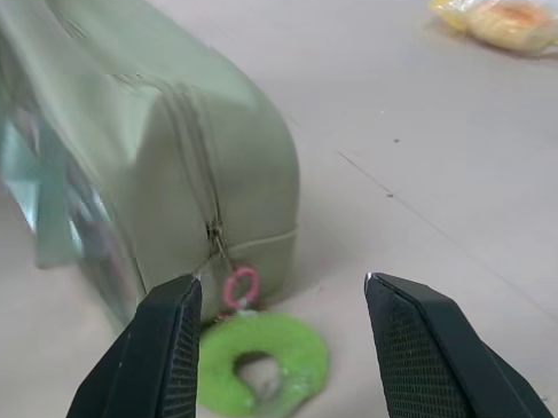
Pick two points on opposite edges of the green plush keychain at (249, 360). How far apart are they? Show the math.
Actual size ≈ 5.8 cm
Edge pixels: (216, 323), (294, 411)
Size in the image = √((294 − 216)² + (411 − 323)²) = 118 px
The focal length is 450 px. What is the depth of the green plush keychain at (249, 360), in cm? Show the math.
Depth = focal length × actual size ÷ size in the image = 450 × 5.8 ÷ 118 = 22.1 cm
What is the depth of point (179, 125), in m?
0.169
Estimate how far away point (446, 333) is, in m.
0.071
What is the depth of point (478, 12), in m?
0.532
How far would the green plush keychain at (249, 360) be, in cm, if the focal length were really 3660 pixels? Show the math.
Depth = focal length × actual size ÷ size in the image = 3660 × 5.8 ÷ 118 = 179.9 cm
